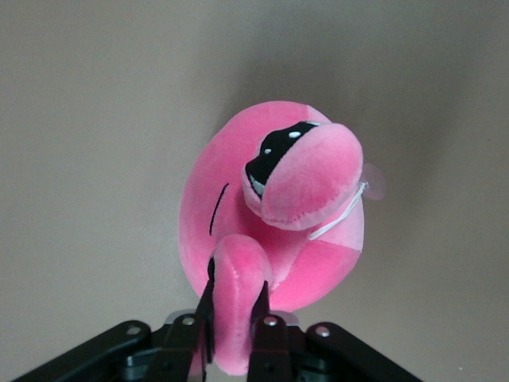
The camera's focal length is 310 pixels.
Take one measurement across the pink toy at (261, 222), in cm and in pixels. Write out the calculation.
Actual size ≈ 12.8 cm
Edges: (194, 287), (354, 135)
Size in pixels = sqrt((354 - 194)^2 + (287 - 135)^2) = 221 px
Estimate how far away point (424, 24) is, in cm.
30.6
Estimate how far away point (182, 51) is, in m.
0.300
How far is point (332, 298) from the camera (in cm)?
34.5
